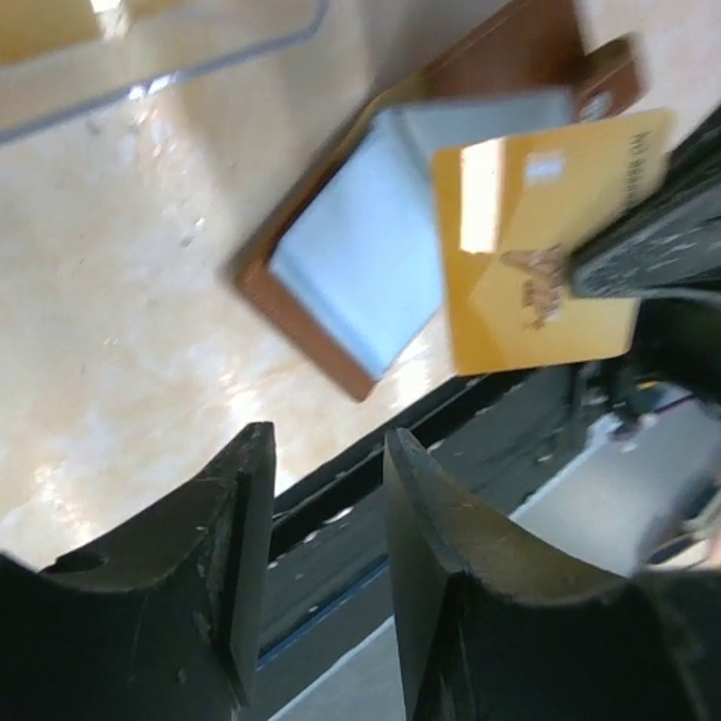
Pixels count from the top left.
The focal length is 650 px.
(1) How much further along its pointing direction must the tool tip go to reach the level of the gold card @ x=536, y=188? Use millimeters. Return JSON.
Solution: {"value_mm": 56}
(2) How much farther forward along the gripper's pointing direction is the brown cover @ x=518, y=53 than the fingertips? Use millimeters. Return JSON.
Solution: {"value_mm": 148}
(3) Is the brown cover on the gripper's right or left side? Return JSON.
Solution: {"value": "right"}
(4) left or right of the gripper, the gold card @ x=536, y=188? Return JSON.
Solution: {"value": "right"}
